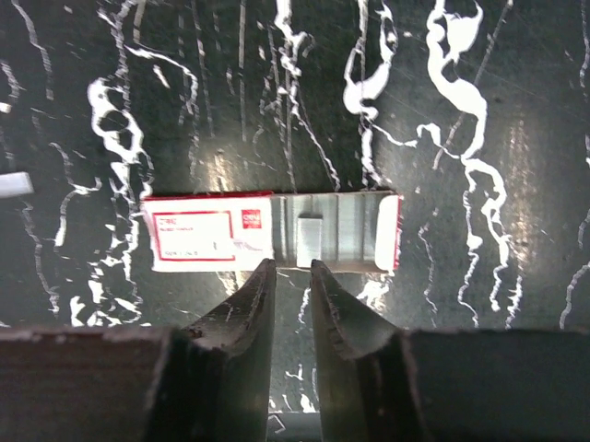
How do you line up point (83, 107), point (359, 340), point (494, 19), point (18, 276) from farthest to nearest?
point (18, 276)
point (83, 107)
point (494, 19)
point (359, 340)

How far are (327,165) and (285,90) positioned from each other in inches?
1.62

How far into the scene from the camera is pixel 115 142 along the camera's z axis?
18.9cm

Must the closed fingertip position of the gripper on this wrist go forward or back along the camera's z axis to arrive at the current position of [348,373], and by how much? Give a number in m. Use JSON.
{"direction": "back", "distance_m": 0.103}

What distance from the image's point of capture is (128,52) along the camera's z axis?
6.96 inches

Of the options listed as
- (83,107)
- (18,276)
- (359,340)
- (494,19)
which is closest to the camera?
(359,340)

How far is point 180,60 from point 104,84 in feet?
0.139

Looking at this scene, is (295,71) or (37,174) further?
(37,174)

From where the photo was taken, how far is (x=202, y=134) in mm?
183

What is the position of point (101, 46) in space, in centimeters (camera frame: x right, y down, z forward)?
(-9.8, -8.9, 17.7)

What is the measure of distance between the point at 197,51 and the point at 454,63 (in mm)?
121

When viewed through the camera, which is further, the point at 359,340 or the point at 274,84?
the point at 274,84

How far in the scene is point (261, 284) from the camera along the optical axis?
0.113 m

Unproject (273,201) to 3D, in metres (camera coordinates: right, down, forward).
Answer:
(-0.013, -0.012, 0.179)

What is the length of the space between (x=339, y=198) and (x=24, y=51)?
177mm

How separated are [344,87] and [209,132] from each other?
7.0cm

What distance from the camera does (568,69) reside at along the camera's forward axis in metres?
0.158

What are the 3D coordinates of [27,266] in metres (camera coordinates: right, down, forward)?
(-0.163, 0.025, 0.215)

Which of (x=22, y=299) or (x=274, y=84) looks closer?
(x=274, y=84)

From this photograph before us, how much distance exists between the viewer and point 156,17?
0.562ft

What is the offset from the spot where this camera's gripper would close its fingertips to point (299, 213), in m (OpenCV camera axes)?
(0.002, -0.025, 0.036)

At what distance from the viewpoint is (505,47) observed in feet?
0.520

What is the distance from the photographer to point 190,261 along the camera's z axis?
0.190 meters

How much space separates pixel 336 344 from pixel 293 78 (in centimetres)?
14.0

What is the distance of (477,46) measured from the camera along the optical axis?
160 millimetres

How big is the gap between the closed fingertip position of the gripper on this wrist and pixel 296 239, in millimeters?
38

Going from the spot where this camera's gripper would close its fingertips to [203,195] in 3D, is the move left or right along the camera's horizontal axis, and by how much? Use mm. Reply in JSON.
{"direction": "left", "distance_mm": 49}
